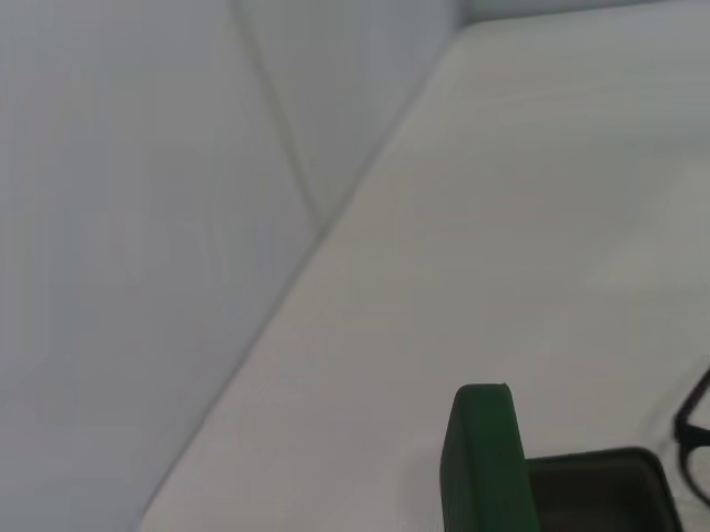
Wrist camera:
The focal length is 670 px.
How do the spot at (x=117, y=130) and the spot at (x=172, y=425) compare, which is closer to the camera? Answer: the spot at (x=117, y=130)
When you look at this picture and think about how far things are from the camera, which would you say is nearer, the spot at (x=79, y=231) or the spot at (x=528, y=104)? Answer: the spot at (x=79, y=231)
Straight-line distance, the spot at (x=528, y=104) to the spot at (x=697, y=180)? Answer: approximately 18.2 centimetres
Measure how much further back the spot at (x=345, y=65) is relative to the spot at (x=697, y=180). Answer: approximately 8.3 centimetres
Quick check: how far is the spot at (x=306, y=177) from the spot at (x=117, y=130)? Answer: approximately 19.5 centimetres
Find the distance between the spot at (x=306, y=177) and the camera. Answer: approximately 53.2 centimetres
